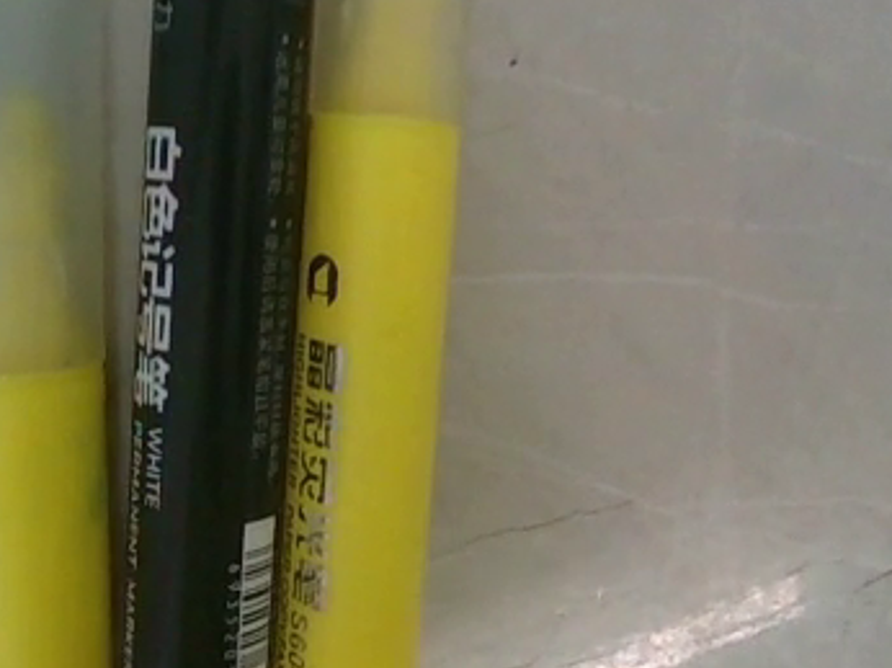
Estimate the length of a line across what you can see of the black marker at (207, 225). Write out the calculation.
Real size ≈ 1.5 cm
Edge pixels: (140, 222), (300, 231)
Size in pixels = √((300 − 140)² + (231 − 222)²) = 160 px
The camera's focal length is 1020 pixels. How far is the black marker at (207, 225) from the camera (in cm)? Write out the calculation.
Distance = focal length × real size ÷ size in pixels = 1020 × 1.5 ÷ 160 = 9.6 cm
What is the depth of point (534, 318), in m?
0.112
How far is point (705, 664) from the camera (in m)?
0.122
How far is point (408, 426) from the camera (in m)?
0.101
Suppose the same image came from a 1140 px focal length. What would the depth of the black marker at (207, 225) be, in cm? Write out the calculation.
Distance = focal length × real size ÷ size in pixels = 1140 × 1.5 ÷ 160 = 10.7 cm
